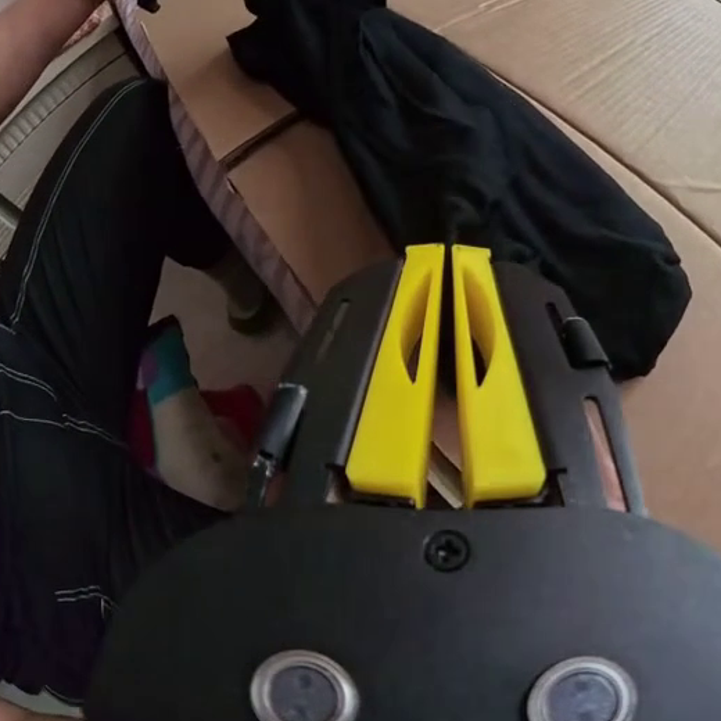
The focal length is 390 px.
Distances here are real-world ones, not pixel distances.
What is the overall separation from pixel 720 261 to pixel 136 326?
73.2 centimetres

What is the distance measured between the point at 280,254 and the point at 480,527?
299mm

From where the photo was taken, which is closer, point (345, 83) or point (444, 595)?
point (444, 595)

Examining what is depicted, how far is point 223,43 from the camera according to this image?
0.398m

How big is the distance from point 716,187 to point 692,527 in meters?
0.306

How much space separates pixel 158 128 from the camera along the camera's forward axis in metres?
0.468

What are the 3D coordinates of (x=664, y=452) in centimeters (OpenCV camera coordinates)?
(20.8, 8.1, 22.4)

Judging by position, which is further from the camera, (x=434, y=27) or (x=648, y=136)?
(x=434, y=27)

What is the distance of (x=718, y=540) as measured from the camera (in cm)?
20.1

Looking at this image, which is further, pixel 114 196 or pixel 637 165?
pixel 114 196

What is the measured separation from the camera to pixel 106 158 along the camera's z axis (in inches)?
17.07

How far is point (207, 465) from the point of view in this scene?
0.571m

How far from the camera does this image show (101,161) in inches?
17.00

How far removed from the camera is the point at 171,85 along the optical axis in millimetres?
405

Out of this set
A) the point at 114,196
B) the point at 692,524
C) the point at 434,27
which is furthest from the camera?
the point at 114,196

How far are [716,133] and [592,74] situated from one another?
0.158 metres

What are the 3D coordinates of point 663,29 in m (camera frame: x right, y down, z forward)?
(0.396, -0.424, 0.276)

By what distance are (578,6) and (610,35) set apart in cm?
7.7

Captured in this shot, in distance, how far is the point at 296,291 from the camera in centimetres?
32.4

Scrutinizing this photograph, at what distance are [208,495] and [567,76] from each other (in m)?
0.707

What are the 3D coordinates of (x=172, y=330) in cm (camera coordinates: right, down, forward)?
(-32.3, -3.5, 64.4)

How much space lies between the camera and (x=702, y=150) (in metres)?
0.244

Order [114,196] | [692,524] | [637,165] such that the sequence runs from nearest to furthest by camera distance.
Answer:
1. [692,524]
2. [637,165]
3. [114,196]
